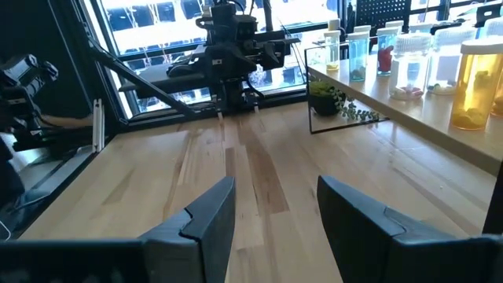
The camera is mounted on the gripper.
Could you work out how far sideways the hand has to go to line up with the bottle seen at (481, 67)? 14.2 cm right
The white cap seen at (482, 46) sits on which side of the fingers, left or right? right
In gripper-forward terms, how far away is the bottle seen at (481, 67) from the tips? 8.3 cm
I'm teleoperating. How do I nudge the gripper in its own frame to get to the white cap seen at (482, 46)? 13.8 cm right, 5.6 cm up, 8.2 cm forward
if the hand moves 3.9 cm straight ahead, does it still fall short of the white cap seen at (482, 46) yes
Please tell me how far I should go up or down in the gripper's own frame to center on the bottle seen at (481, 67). 4.3 cm up
